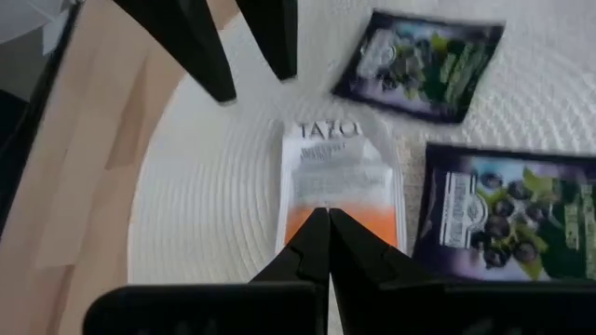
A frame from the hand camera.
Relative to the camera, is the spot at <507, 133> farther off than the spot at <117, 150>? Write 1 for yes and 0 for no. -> 0
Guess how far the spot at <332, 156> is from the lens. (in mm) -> 166 mm.
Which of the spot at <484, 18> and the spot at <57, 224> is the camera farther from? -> The spot at <57, 224>.
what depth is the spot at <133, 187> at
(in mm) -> 211 mm.
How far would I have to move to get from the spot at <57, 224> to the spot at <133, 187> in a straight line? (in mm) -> 73 mm.
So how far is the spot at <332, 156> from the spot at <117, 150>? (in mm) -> 174 mm.
